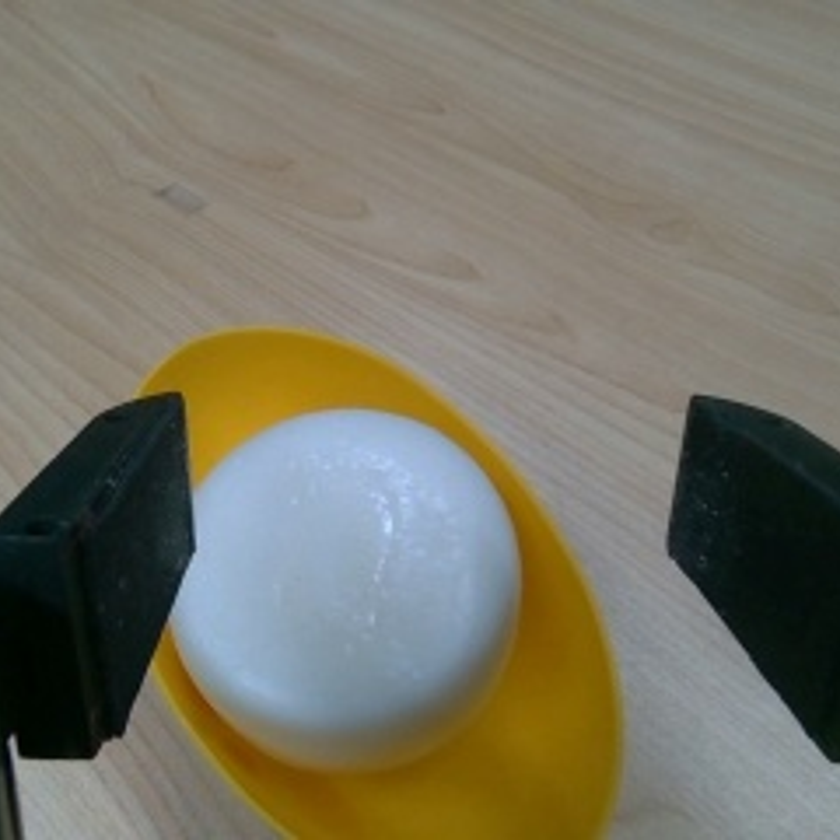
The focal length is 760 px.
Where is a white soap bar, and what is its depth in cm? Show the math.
Pixel: (341, 621)
Endpoints: (314, 768), (384, 414)
Size in pixels = √((384 − 314)² + (768 − 414)²) = 361 px
True size ≈ 6.5 cm
Distance from the camera = focal length × true size / size in pixels = 760 × 6.5 / 361 = 13.7 cm
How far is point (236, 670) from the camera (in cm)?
12.6
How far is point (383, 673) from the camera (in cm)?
12.3
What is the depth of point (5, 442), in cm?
23.2
